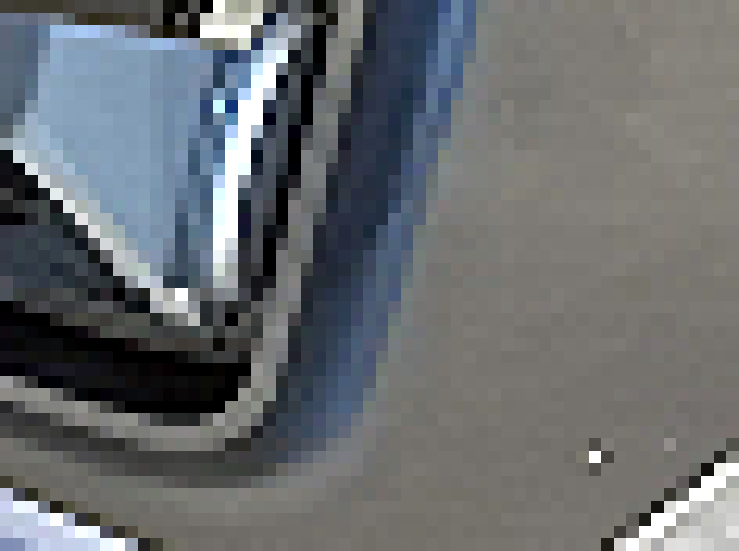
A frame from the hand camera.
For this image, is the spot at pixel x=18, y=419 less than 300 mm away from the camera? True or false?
false
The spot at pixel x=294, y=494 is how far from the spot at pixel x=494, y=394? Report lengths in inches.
It comes to 3.1 in.
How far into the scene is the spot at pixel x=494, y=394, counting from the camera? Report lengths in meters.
Close to 0.388 m.
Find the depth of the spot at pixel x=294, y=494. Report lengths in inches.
It's 15.9 in away.
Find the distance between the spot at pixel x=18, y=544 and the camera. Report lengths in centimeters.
I'd say 43.6 cm.
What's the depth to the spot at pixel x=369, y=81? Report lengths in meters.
That's 0.366 m.
